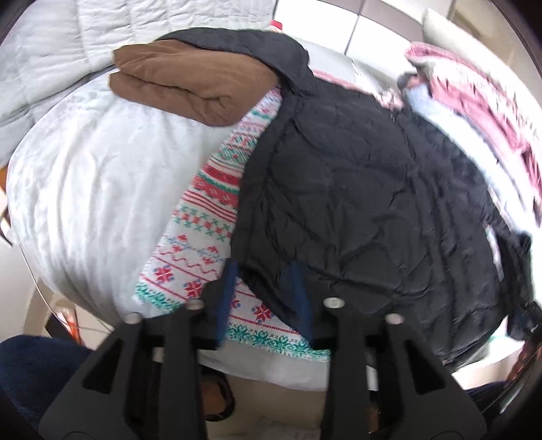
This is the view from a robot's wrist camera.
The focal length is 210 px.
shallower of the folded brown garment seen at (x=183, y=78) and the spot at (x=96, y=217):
the spot at (x=96, y=217)
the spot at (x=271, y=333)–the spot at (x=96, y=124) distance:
15.6 inches
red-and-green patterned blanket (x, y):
(x=203, y=210)
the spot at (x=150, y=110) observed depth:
11.2 inches
